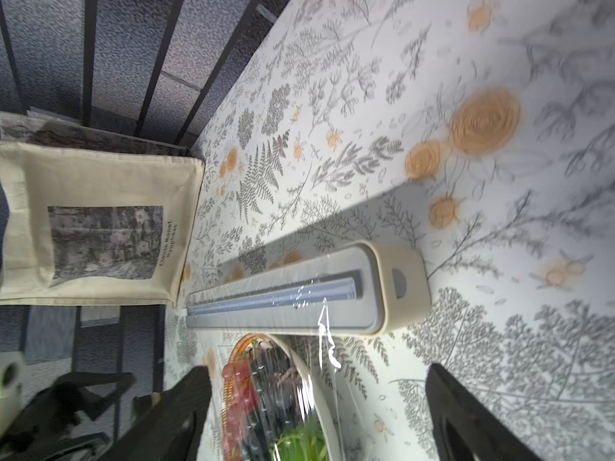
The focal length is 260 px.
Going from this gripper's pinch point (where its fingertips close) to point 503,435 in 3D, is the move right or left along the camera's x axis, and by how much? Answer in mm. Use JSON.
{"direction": "right", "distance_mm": 46}

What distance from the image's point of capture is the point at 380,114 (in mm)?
222

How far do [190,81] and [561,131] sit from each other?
57.9 centimetres

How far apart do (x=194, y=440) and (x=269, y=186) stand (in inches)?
11.65

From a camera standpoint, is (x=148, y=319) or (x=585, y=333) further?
(x=148, y=319)

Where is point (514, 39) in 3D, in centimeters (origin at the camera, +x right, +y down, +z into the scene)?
(12.4, -10.7, 15.2)

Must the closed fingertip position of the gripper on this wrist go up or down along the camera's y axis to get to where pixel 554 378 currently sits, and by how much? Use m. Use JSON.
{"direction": "down", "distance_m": 0.020}

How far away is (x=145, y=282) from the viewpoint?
594 millimetres

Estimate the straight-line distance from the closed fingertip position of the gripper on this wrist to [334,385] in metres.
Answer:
0.16

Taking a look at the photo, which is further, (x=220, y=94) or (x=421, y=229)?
(x=220, y=94)

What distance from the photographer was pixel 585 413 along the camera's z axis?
119 millimetres

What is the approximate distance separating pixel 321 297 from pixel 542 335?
0.12 metres

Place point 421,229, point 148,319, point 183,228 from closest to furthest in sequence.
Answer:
point 421,229, point 183,228, point 148,319

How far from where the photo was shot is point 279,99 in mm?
351

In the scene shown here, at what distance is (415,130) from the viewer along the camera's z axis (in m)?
0.20

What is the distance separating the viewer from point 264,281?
23.0 cm

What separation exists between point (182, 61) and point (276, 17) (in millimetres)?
194

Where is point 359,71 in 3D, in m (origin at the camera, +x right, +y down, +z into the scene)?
(0.050, -0.141, 0.244)

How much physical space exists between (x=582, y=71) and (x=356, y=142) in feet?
0.48

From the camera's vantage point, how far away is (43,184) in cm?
42.3

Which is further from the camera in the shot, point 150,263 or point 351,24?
point 150,263

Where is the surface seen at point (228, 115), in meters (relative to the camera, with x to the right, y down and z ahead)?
(-0.146, -0.201, 0.487)

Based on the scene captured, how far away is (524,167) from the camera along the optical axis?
0.14 metres

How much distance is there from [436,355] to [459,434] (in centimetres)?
11.0

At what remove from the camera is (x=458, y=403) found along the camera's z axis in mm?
73

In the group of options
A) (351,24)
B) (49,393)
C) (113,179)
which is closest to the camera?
(351,24)

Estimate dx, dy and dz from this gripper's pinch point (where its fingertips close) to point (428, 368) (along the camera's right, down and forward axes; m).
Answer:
(0.081, 0.038, 0.080)
